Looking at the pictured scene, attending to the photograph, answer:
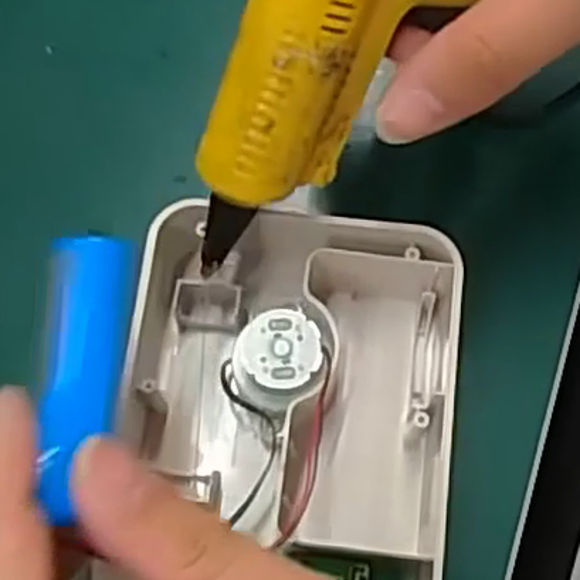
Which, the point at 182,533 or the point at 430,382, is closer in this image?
the point at 182,533

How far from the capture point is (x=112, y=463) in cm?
20.2

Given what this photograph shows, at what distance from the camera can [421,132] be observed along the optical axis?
0.251 metres

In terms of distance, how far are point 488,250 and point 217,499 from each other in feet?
0.422

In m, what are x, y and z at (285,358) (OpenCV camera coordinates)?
(-0.001, 0.020, 0.277)

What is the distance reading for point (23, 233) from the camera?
1.180ft

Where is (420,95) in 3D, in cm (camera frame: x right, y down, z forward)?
(3.5, -5.2, 24.6)

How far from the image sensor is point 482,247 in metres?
0.328

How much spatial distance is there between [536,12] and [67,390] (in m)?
0.147

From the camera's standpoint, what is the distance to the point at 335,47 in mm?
235

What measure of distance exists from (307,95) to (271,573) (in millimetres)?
120

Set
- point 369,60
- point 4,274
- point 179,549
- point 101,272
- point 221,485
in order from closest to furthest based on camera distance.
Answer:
point 179,549, point 101,272, point 369,60, point 221,485, point 4,274

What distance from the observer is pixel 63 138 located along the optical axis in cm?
36.1

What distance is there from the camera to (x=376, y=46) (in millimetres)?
254

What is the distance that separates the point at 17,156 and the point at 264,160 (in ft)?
0.490

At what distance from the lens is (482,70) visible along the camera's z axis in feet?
0.783

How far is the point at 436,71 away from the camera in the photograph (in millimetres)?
241

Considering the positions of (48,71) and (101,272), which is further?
(48,71)

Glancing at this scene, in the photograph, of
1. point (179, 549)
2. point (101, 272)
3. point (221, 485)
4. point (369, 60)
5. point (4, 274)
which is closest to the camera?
point (179, 549)

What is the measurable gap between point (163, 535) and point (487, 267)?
0.564ft

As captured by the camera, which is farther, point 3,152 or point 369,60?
point 3,152

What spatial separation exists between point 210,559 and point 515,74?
5.65 inches

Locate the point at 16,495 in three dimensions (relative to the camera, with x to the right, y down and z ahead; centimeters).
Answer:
(-5.6, 4.2, 19.2)
